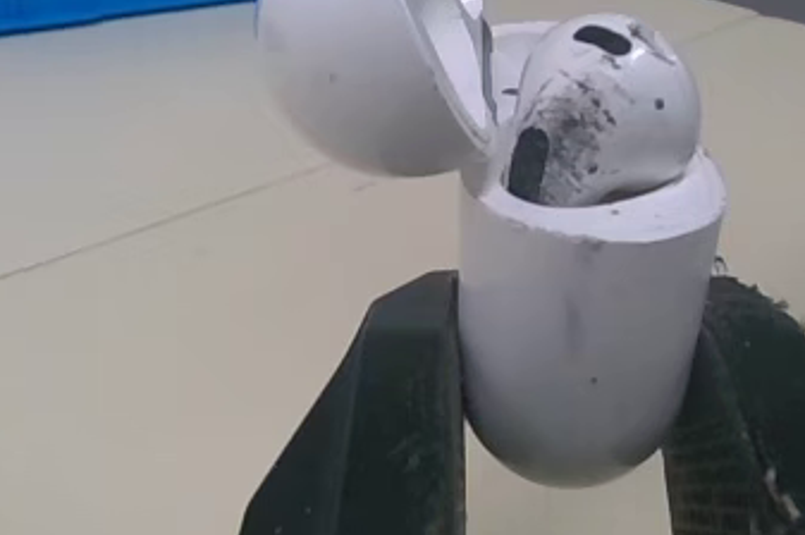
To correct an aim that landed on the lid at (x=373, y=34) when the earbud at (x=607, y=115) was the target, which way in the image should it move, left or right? right
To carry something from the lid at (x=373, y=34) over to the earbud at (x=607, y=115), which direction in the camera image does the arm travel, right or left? right
